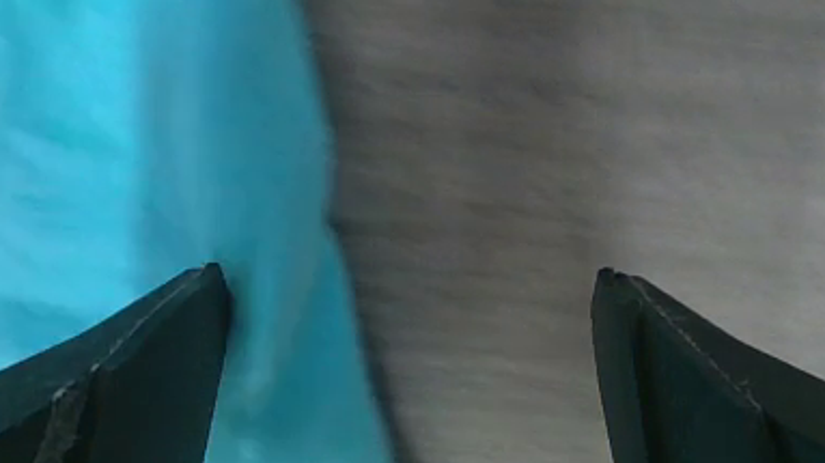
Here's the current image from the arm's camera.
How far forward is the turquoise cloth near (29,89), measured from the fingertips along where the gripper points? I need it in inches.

1.2 inches

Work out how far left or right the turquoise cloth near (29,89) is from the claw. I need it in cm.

left by 7.0 centimeters

